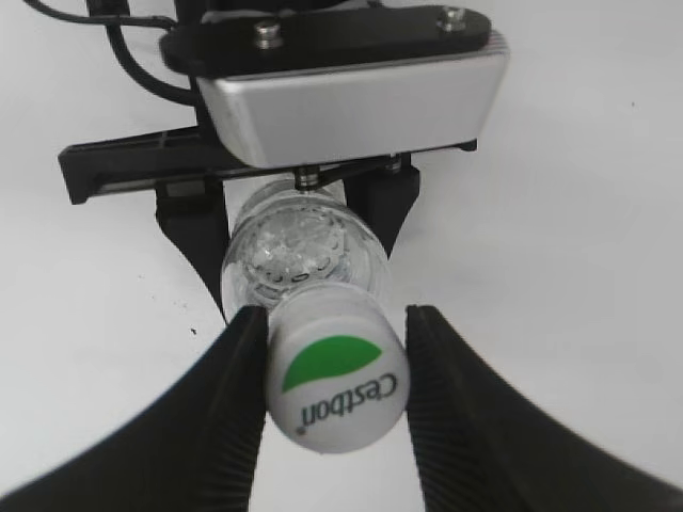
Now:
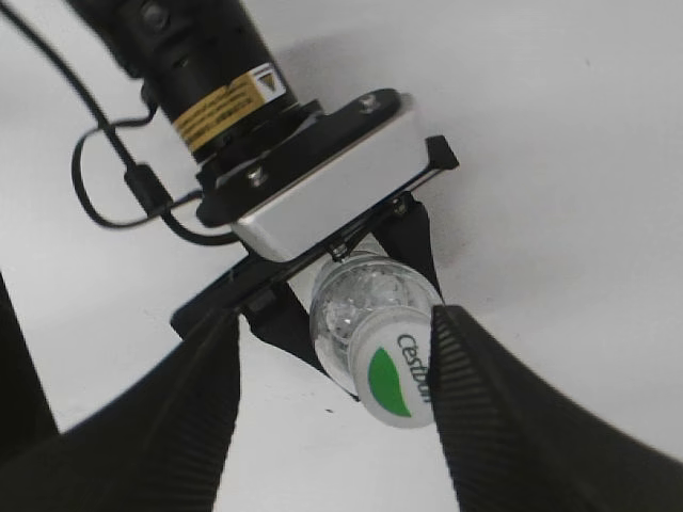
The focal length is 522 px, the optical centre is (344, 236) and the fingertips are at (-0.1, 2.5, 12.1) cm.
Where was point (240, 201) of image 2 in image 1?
[229, 57]
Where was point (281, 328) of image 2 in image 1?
[191, 228]
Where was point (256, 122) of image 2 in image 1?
out of view
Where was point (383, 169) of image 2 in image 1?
[431, 113]
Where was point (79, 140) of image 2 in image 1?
out of view
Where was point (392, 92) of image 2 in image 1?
[486, 20]
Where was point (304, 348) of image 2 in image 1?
[206, 262]
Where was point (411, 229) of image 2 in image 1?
[394, 194]
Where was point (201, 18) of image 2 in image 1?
out of view
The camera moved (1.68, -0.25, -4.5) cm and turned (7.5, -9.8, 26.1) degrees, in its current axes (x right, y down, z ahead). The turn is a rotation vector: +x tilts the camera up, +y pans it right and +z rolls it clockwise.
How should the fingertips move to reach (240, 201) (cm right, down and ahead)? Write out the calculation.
Match in image 1: (229, 57)
Lens distortion: small
Corrected for the turn = (229, 57) rotated by (-7.5, 9.8, -26.1) degrees = (272, 177)
Parallax in x = 272 - 240 = 32 px
Pixels from centre = 272 - 344 = -72 px
Depth = (focal length · move right - pixels from centre · move ahead) / parallax = (522 · 1.68 - (-72) · (-4.5)) / 32 = (876.96 - 324) / 32 = 552.96 / 32 = 17.3 cm
Right of the camera = (x - centre x) · depth / focal length = (240 - 344) · 17.3 / 522 = -3.4 cm
Down from the camera = (y - centre y) · depth / focal length = (201 - 236) · 17.3 / 522 = -1.2 cm
From the fingertips = (right, down, depth) - fingertips = (-3.4, -1.2, 17.3) - (-0.1, 2.5, 12.1) = (-3.3, -3.7, 5.2) cm
Between the fingers? no
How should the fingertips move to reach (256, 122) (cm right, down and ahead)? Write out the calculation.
Match in image 1: out of view, so can't triangulate
Depth by eye ≈ 22.5 cm
Right of the camera = (x - centre x) · depth / focal length = (256 - 344) · 22.5 / 522 = -3.8 cm
Down from the camera = (y - centre y) · depth / focal length = (122 - 236) · 22.5 / 522 = -4.9 cm
From the fingertips = (right, down, depth) - fingertips = (-3.8, -4.9, 22.5) - (-0.1, 2.5, 12.1) = (-3.7, -7.4, 10.4) cm
Between the fingers? no
